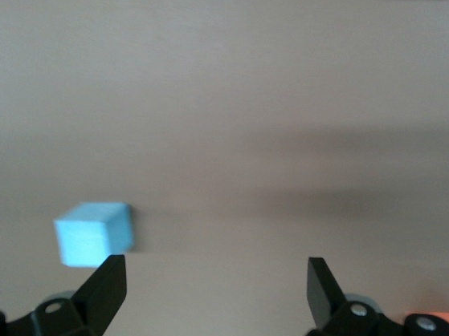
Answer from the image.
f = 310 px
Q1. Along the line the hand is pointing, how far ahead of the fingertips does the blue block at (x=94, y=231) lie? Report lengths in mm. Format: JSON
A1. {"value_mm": 191}

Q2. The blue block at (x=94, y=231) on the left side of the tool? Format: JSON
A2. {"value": true}

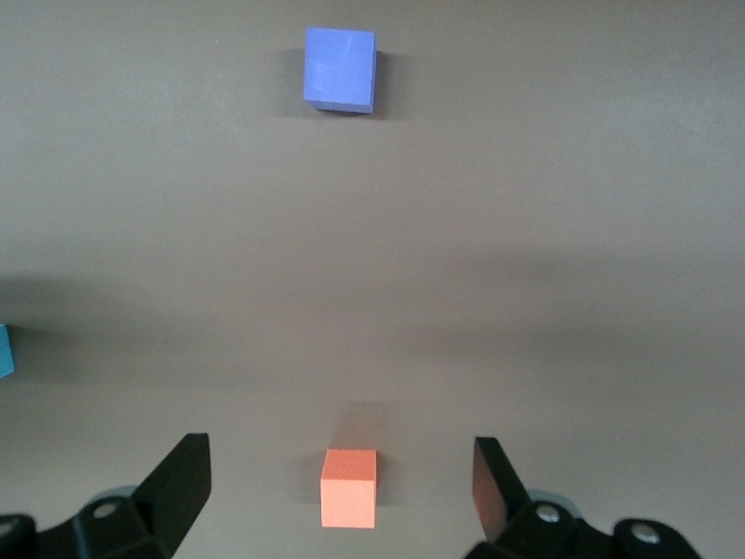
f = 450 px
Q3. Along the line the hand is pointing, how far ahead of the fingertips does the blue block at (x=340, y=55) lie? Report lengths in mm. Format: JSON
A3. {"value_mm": 257}

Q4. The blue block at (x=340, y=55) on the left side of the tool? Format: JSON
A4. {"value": true}

